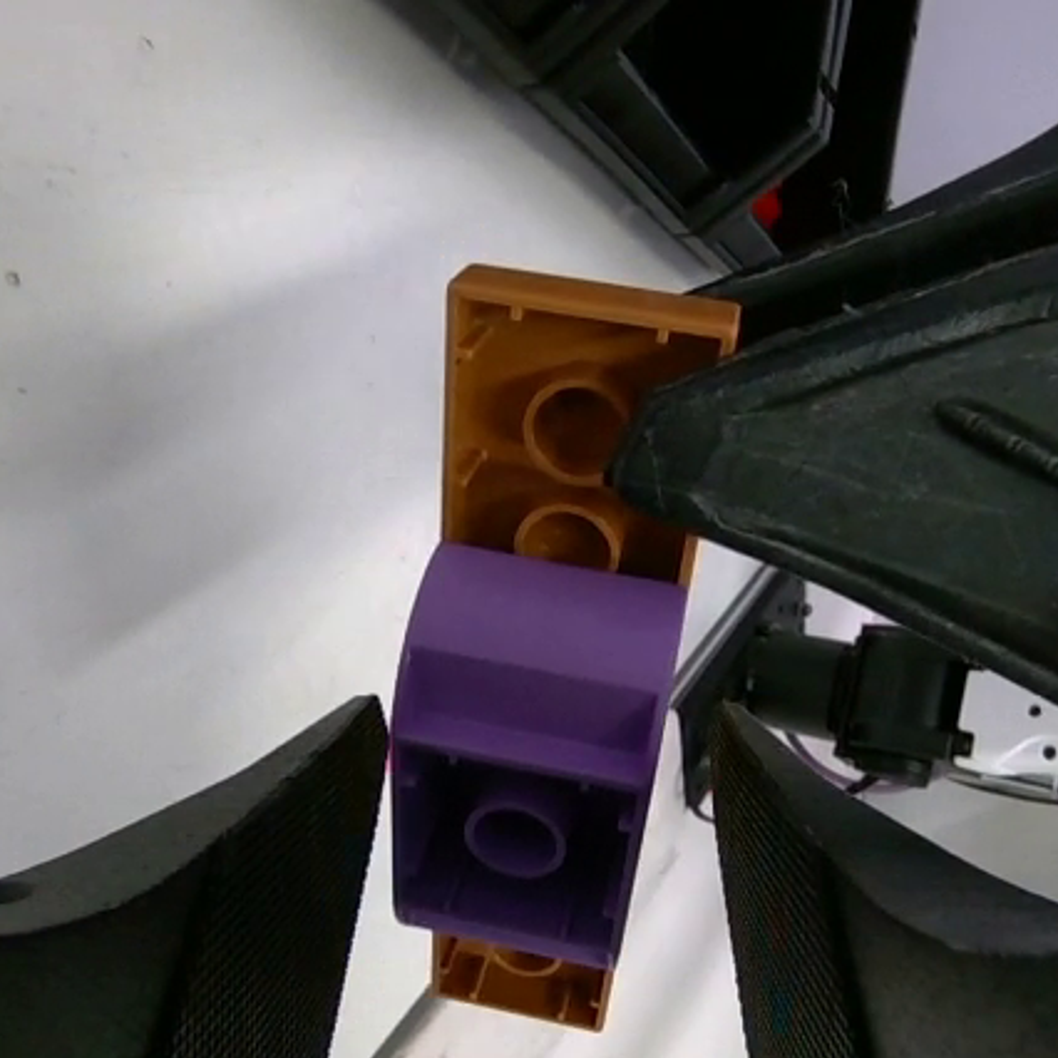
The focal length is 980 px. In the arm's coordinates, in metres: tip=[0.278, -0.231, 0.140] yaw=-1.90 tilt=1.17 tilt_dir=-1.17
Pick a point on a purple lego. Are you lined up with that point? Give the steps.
Purple lego: at (537, 664)
Where the gripper would land if lowered vertically: (38, 612)
Offset right in the image ≈ -0.029 m (as if seen from straight overhead; perspective puts the point's pixel right of the landing spot)
Offset up in the image ≈ 0.019 m (as if seen from straight overhead; perspective puts the point's pixel below the landing spot)
Image right, in the arm's axes = (cos(yaw), sin(yaw)) = (cos(-1.90), sin(-1.90)) = (-0.323, -0.946)
Image up, in the arm's axes = (-sin(yaw), cos(yaw)) = (0.946, -0.323)
Move = offset right × image right + offset up × image up = -0.029 × (-0.323, -0.946) + 0.019 × (0.946, -0.323) = (0.027, 0.021) m
New position = tip + move = (0.278, -0.231) + (0.027, 0.021) = (0.305, -0.210) m
Length of the move = √(0.027² + 0.021²) = 0.034 m
Lined up (within 0.02 m)? 0.034 ≥ 0.02, so no
